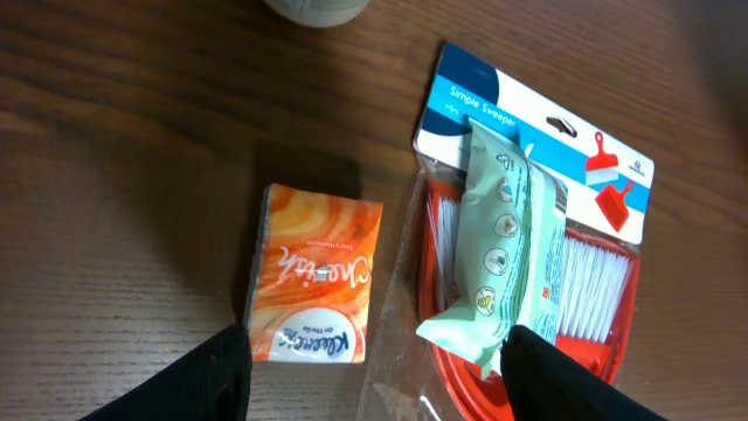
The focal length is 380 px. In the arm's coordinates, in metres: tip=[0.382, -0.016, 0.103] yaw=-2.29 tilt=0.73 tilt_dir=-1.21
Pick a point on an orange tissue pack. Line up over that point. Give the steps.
Orange tissue pack: pixel (312, 275)
Going straight down, the gripper lands at: (308, 316)
Gap right in the image ≈ 0.000 m
Gap up in the image ≈ 0.018 m
Image right, in the arm's axes = (cos(yaw), sin(yaw)) = (cos(-2.29), sin(-2.29)) = (-0.659, -0.752)
Image up, in the arm's axes = (-sin(yaw), cos(yaw)) = (0.752, -0.659)
Move = gap right × image right + gap up × image up = 0.000 × (-0.659, -0.752) + 0.018 × (0.752, -0.659) = (0.014, -0.012) m
Goal = tip + move = (0.382, -0.016) + (0.014, -0.012) = (0.396, -0.028) m
Length of the move = √(0.014² + (-0.012)²) = 0.018 m
Lined up to begin with (within 0.02 m)? 0.018 < 0.02, so yes
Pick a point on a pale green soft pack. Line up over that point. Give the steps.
Pale green soft pack: pixel (503, 253)
Going straight down, the gripper lands at: (308, 316)
Gap right in the image ≈ 0.088 m
Gap up in the image ≈ 0.029 m
Image right, in the arm's axes = (cos(yaw), sin(yaw)) = (cos(-2.29), sin(-2.29)) = (-0.659, -0.752)
Image up, in the arm's axes = (-sin(yaw), cos(yaw)) = (0.752, -0.659)
Move = gap right × image right + gap up × image up = 0.088 × (-0.659, -0.752) + 0.029 × (0.752, -0.659) = (-0.036, -0.085) m
Goal = tip + move = (0.382, -0.016) + (-0.036, -0.085) = (0.346, -0.101) m
Length of the move = √((-0.036)² + (-0.085)²) = 0.092 m
Lined up to begin with (within 0.02 m)? 0.092 ≥ 0.02, so no
